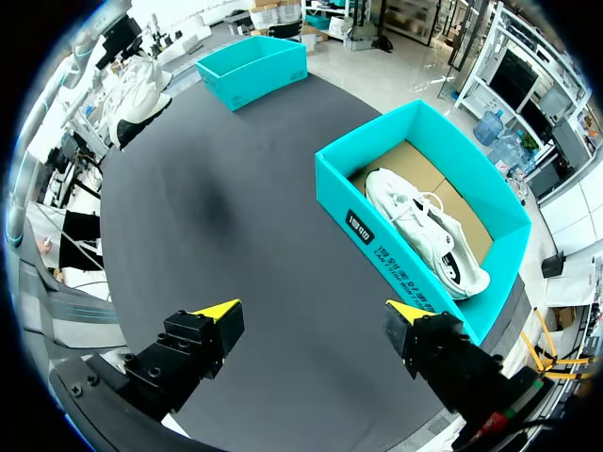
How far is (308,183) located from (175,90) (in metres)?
0.959

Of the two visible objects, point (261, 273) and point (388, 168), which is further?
point (388, 168)

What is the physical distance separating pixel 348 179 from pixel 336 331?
302 millimetres

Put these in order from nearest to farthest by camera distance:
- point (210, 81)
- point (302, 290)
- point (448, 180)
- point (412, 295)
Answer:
point (412, 295) → point (302, 290) → point (448, 180) → point (210, 81)

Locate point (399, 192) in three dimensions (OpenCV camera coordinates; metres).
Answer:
(0.136, -0.064, 0.295)

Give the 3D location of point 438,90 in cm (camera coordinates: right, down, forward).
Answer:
(165.4, -188.5, 174.1)

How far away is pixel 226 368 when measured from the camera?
293 mm

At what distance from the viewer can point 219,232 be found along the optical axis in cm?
37.9

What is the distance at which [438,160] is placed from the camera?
387mm

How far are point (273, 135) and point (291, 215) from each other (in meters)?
0.233

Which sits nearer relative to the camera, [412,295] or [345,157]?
[412,295]

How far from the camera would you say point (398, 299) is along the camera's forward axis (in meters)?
0.328

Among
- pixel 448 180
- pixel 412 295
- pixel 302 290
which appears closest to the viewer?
pixel 412 295

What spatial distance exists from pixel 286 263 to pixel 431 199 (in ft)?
1.123

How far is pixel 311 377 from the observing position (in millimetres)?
290

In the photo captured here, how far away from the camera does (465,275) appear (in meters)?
0.277

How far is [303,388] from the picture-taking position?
0.927ft

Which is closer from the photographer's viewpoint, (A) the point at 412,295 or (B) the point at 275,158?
(A) the point at 412,295

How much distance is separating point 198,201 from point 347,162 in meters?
0.342

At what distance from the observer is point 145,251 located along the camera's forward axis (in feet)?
1.211

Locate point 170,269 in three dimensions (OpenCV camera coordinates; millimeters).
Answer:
(-327, 86, 355)

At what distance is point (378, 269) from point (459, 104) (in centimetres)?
266.9

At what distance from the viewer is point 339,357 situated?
11.89 inches
